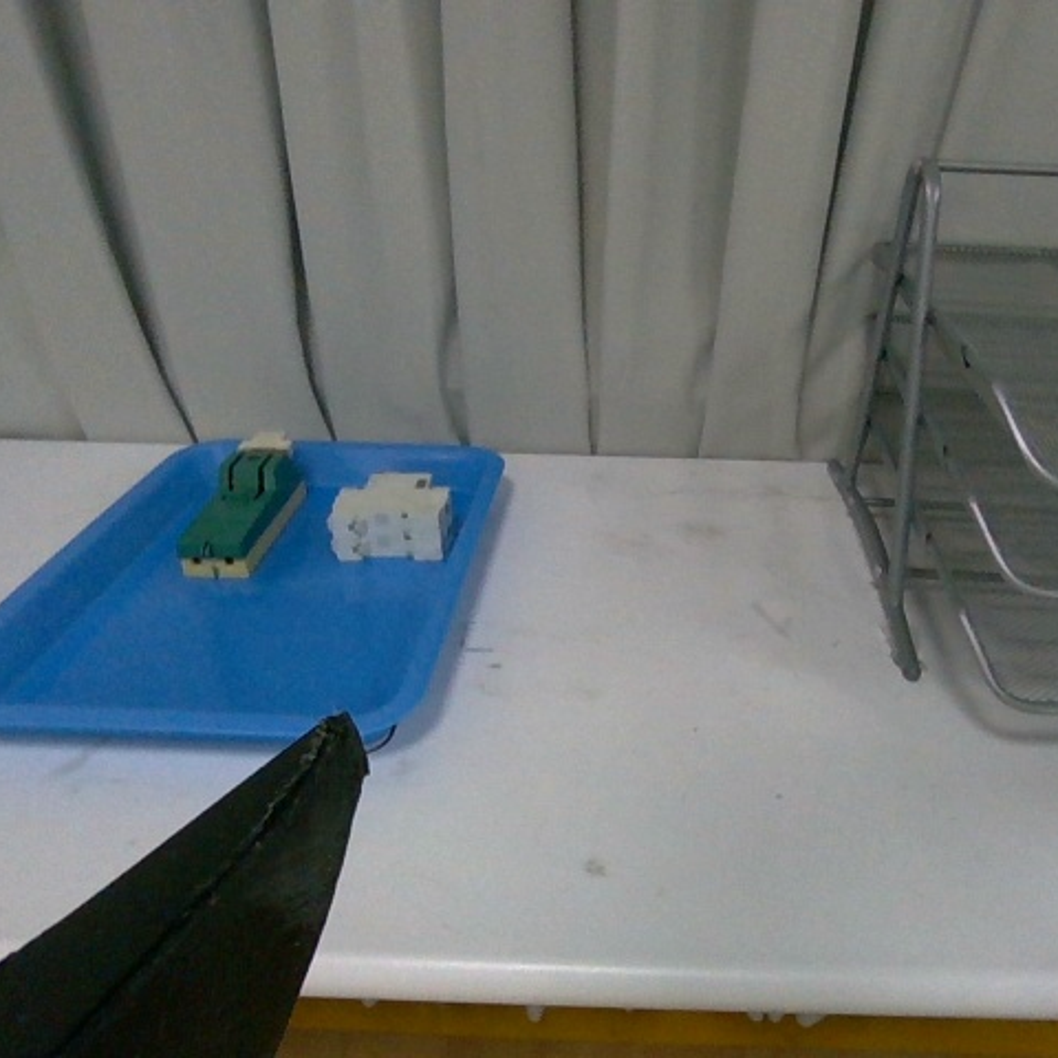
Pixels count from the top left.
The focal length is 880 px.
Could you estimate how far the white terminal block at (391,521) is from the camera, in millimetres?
Approximately 604 millimetres
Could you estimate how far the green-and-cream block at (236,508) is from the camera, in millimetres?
Approximately 620 millimetres
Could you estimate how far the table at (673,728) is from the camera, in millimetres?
Approximately 480 millimetres
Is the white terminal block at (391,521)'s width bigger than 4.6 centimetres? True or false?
True
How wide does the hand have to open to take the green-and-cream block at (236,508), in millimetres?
Approximately 57 millimetres
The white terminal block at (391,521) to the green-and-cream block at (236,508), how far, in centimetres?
Approximately 11.5 centimetres
